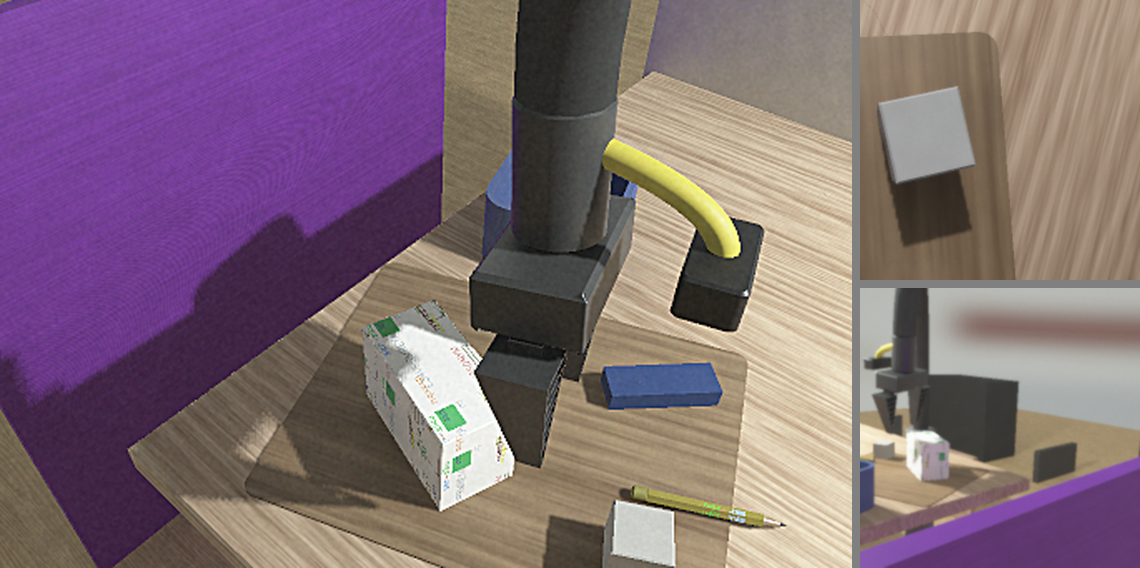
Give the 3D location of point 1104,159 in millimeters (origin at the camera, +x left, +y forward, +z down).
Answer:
(-56, 240, 11)

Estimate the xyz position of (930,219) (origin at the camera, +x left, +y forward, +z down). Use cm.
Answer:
(3.7, 20.4, 4.2)

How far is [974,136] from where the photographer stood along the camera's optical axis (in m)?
0.214

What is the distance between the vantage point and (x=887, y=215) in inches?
7.75

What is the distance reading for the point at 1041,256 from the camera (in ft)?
0.740

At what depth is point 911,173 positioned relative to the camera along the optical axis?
0.166 m

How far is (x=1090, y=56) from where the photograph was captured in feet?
0.785

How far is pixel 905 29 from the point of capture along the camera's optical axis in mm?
206

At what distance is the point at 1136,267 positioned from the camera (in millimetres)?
244

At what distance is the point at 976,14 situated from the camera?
0.219 m

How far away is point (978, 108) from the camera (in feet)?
0.706
